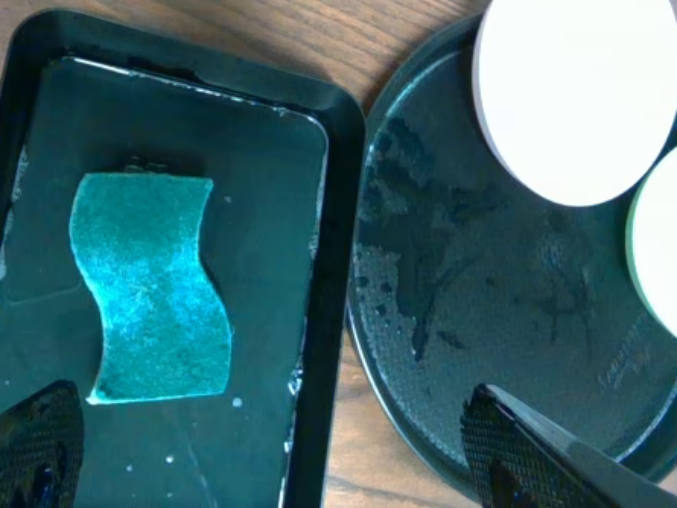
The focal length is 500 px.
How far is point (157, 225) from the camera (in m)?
0.254
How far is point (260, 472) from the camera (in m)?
0.284
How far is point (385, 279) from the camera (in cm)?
31.8
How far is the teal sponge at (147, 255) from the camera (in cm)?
25.2
